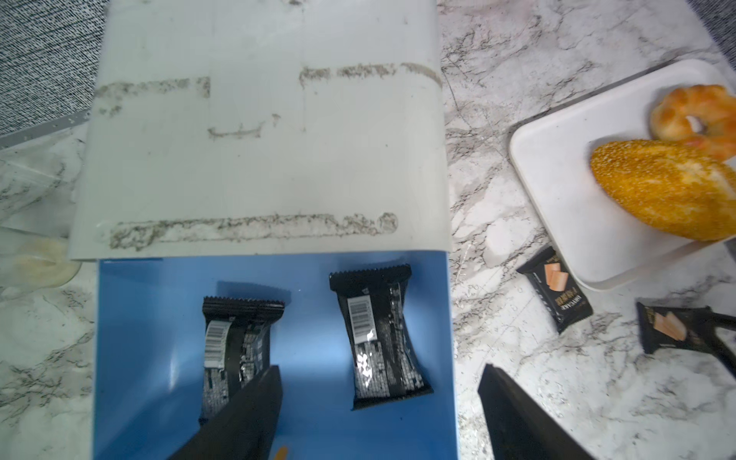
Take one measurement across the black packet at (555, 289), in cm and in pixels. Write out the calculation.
Real size ≈ 4.5 cm
Opposite edges: (542, 299), (572, 278)
Size in the image = √((572 − 542)² + (299 − 278)²) = 37 px
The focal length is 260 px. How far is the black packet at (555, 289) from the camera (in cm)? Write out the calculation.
Distance from the camera = focal length × real size / size in the image = 260 × 4.5 / 37 = 31.6 cm
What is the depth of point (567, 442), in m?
0.061
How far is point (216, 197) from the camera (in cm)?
11.9
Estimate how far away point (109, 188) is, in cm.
11.9
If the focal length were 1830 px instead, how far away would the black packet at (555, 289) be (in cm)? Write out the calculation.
Distance from the camera = focal length × real size / size in the image = 1830 × 4.5 / 37 = 222.6 cm
